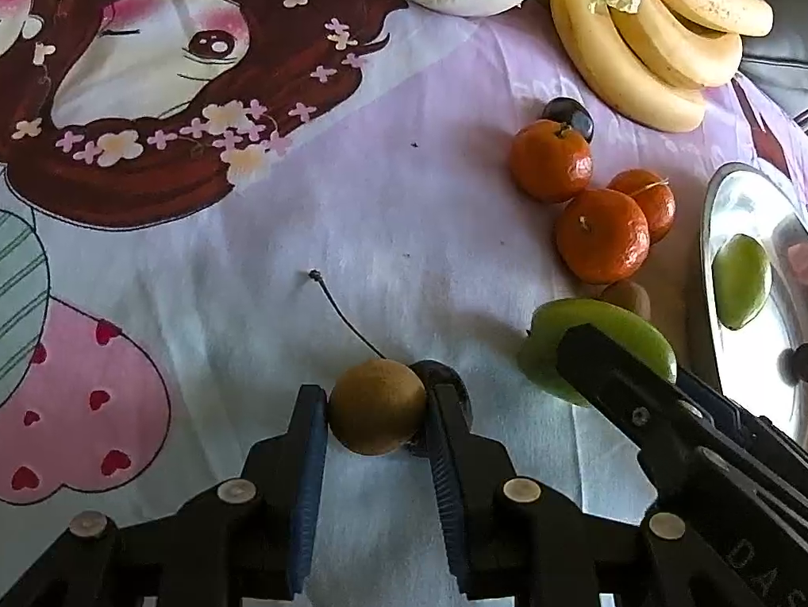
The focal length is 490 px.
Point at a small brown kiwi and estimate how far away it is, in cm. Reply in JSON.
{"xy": [375, 397], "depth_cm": 11.4}
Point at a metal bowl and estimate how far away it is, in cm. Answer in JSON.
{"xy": [746, 361], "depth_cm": 22.5}
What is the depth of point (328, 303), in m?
0.16
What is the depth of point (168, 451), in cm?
12.5
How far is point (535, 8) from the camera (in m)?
0.26
